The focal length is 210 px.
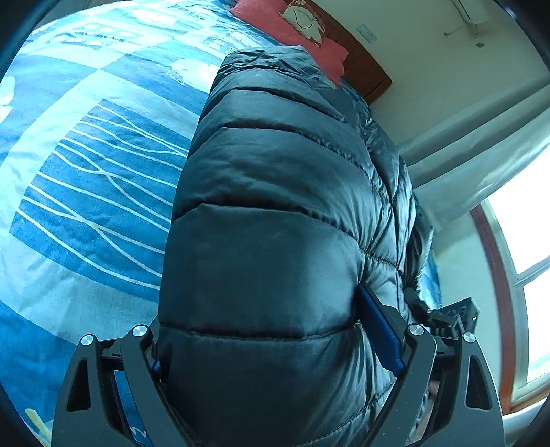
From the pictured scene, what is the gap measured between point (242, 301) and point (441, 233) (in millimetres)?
966

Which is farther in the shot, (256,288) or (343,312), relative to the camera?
(343,312)

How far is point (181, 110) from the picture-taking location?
171mm

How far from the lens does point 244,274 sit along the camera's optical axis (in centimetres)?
6.7

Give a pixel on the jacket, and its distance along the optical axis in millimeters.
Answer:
(268, 224), 74 millimeters

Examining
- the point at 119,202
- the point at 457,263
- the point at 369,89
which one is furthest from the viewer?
the point at 369,89

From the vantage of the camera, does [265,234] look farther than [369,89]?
No

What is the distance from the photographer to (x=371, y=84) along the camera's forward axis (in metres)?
1.21

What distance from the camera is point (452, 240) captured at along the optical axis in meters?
0.67

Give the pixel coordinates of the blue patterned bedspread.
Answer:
(85, 189)

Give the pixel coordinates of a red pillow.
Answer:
(292,30)

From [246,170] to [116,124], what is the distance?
0.465 ft

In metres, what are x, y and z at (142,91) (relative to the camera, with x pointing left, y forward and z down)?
(0.134, 0.140, -0.136)

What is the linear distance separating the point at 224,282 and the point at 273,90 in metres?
0.11

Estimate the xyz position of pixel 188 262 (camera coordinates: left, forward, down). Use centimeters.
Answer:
(3.1, 6.7, 1.1)

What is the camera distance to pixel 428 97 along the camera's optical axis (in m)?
0.88

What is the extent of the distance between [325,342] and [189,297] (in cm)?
5.4

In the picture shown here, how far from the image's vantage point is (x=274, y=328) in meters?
0.06

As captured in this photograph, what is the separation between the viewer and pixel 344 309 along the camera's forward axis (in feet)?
0.29

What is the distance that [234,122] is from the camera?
0.09 metres
